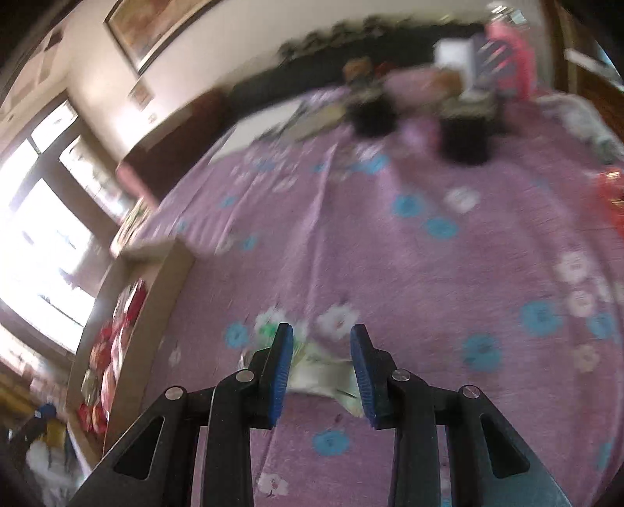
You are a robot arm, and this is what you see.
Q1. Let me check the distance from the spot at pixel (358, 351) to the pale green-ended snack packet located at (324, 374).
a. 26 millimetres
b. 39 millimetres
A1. b

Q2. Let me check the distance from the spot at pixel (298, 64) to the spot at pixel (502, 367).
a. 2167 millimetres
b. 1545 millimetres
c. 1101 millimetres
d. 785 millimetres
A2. b

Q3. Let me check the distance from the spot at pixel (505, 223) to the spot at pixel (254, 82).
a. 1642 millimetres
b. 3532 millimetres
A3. a

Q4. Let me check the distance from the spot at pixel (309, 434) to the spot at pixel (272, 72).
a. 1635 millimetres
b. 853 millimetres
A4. a

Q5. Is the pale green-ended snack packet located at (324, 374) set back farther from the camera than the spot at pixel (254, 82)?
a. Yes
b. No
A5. b

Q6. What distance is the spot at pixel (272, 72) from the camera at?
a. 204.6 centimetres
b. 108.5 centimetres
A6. b

